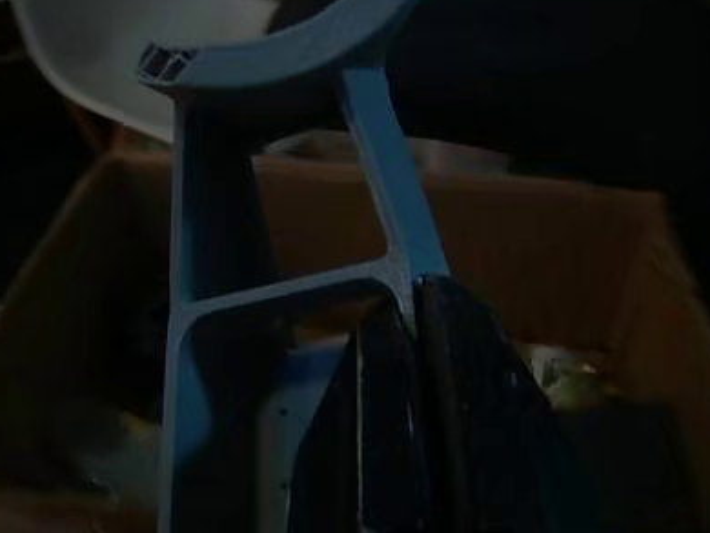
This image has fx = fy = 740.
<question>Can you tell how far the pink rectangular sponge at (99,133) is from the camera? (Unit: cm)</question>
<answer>There isn't a pink rectangular sponge in this view.</answer>
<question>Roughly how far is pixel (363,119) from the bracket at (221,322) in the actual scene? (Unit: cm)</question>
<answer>It's about 4 cm.</answer>
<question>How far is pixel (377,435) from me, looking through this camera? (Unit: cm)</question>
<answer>I'd estimate 8 cm.</answer>
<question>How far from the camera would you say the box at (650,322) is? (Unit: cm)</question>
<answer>51 cm or so.</answer>
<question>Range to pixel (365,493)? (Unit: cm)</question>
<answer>7 cm from the camera.</answer>
